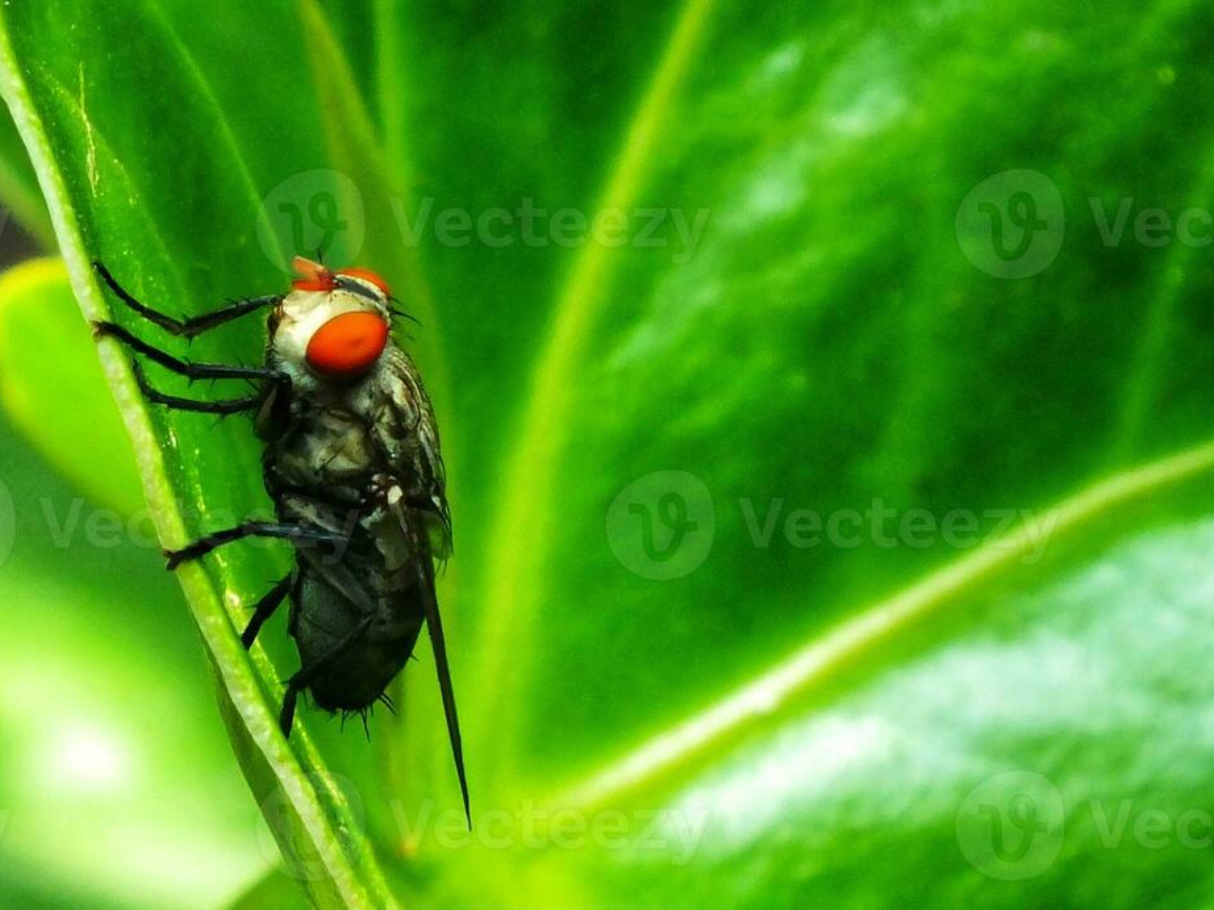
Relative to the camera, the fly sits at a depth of two inches.
